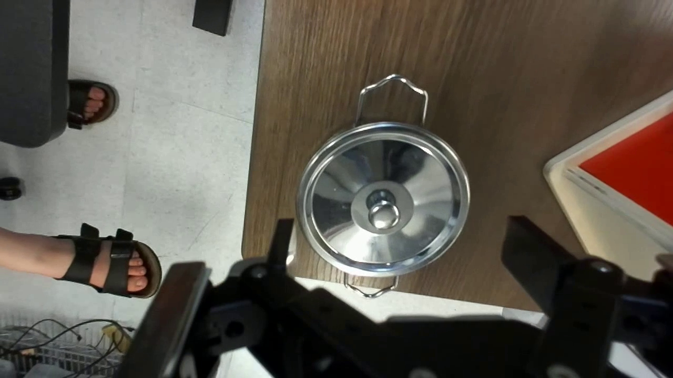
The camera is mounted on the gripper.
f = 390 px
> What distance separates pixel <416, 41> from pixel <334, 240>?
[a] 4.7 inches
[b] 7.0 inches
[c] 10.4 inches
a
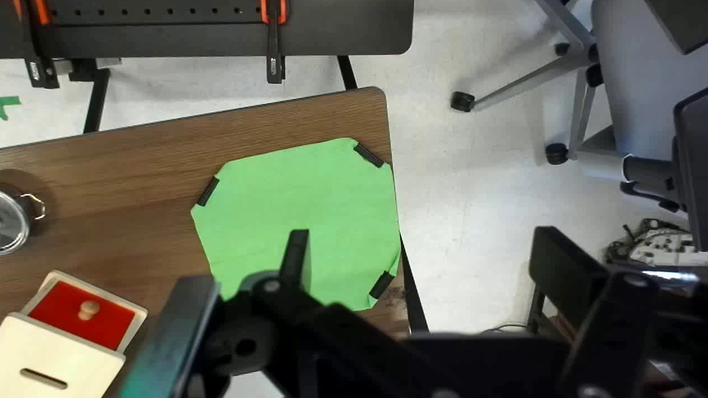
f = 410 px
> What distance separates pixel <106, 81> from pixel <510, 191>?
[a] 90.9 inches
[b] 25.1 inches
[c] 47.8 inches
c
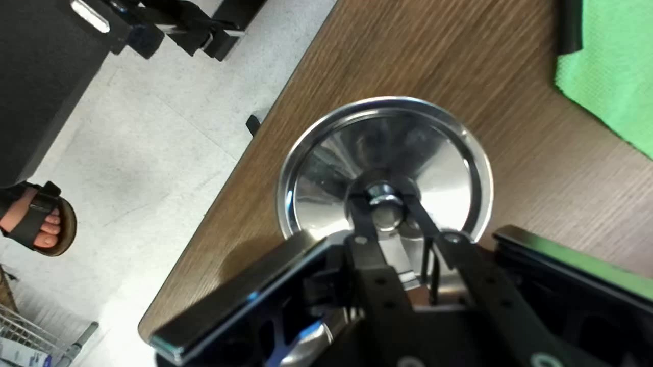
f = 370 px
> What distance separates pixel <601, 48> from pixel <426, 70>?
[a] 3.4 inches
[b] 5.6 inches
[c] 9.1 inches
a
